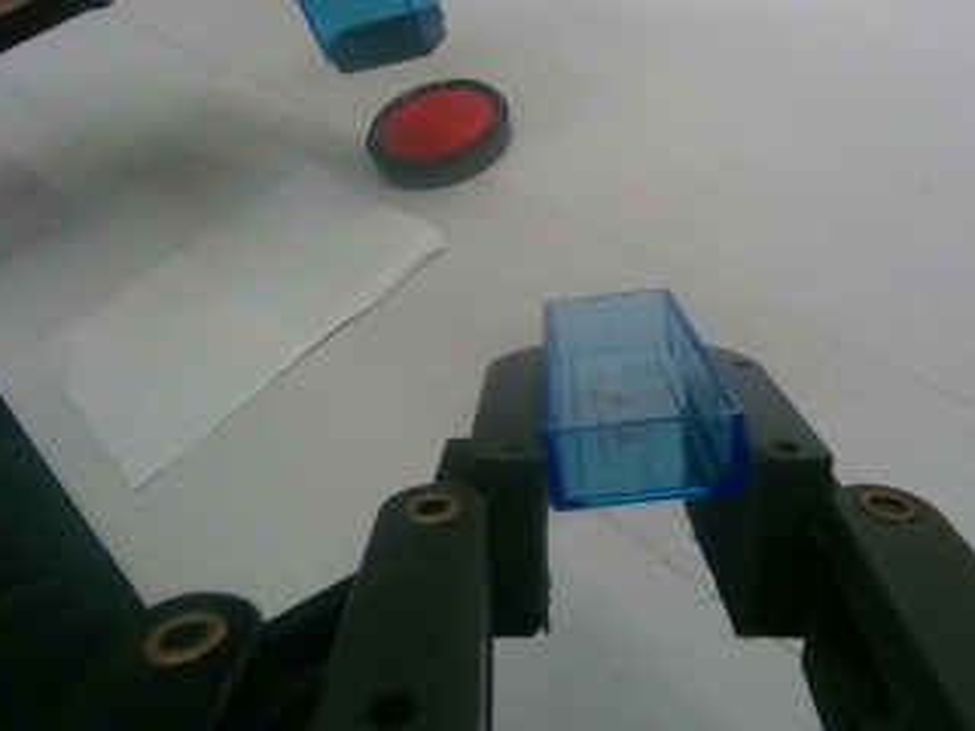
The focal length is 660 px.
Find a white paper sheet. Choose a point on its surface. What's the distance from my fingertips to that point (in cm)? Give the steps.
Where the fingertips would meet: at (611, 403), depth ≈ 11.2 cm
White paper sheet: at (178, 351), depth ≈ 26.7 cm
Forward = object depth - fingertip depth = 26.7 - 11.2 = 15.5 cm
Right of the fingertips ≈ -16.3 cm
Down from the fingertips ≈ -1.2 cm
Distance = sqrt(forward^2 + right^2 + down^2) = sqrt(15.5^2 + (-16.3)^2 + (-1.2)^2) = 22.5 cm
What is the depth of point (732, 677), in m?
0.163
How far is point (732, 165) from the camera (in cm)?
27.5
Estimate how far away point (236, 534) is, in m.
0.213
